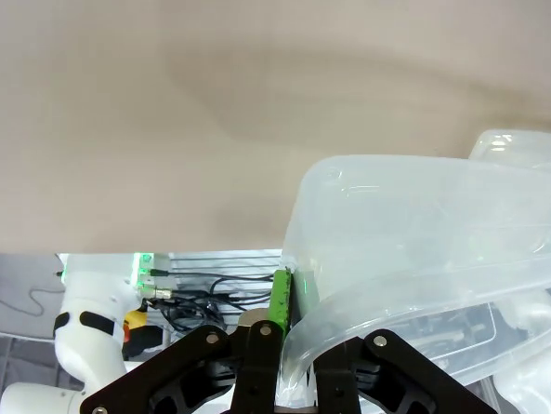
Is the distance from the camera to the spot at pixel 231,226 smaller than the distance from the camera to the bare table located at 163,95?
no
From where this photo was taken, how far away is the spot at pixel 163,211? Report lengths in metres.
0.353 m
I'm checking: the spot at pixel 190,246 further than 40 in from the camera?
no
